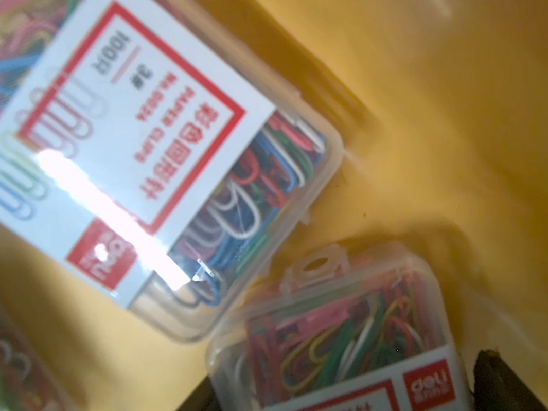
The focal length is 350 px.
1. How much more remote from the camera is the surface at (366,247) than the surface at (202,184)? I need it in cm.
2.4 centimeters
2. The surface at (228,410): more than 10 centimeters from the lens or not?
no
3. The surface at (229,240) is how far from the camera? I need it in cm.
7.4 centimeters
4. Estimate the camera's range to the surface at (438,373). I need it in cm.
7.0 centimeters
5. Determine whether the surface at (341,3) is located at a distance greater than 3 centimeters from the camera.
yes
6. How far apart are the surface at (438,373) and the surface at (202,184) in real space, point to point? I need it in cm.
6.0 centimeters
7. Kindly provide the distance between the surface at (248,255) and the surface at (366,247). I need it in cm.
3.5 centimeters
